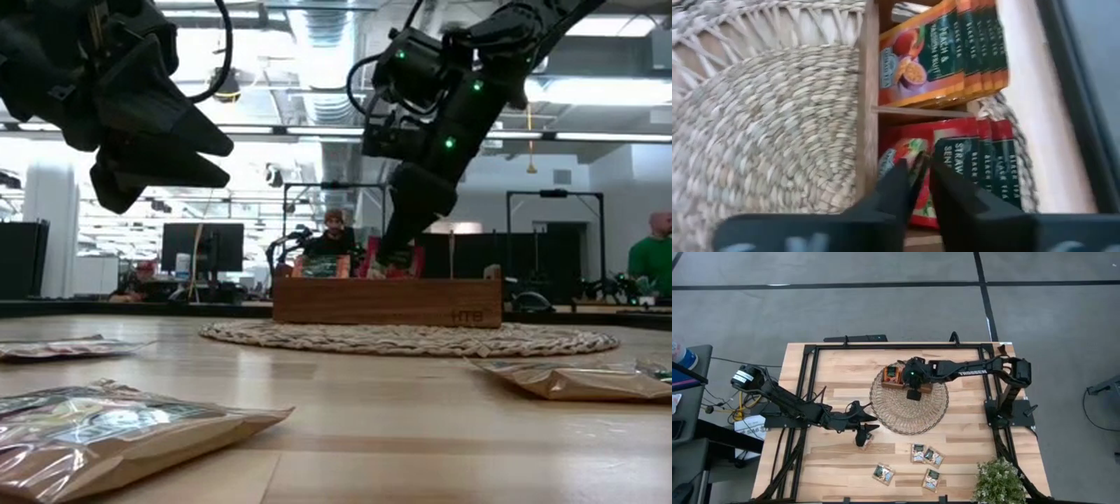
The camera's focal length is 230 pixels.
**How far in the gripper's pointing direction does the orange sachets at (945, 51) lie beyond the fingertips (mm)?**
55 millimeters

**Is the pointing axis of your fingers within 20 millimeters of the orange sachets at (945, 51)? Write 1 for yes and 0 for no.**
0

